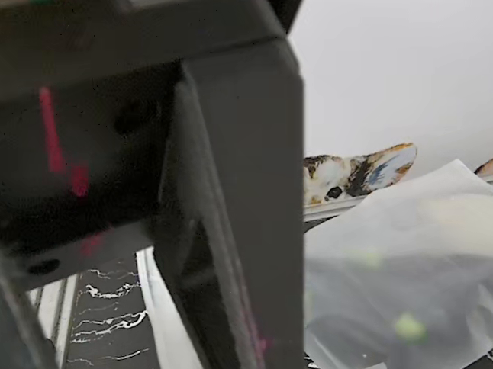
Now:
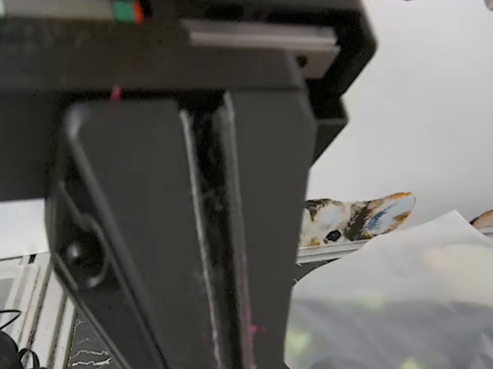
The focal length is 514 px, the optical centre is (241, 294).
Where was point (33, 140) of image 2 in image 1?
moved
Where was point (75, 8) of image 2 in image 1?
moved
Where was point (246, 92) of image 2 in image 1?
moved
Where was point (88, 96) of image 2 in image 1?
moved
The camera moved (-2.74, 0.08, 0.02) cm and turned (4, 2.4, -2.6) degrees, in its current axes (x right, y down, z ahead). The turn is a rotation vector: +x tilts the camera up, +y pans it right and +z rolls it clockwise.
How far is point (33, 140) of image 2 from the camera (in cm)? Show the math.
In image 1: it moved, so can't triangulate
Depth: about 9.3 cm
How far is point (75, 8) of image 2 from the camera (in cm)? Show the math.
In image 1: it moved, so can't triangulate
Depth: about 9.3 cm
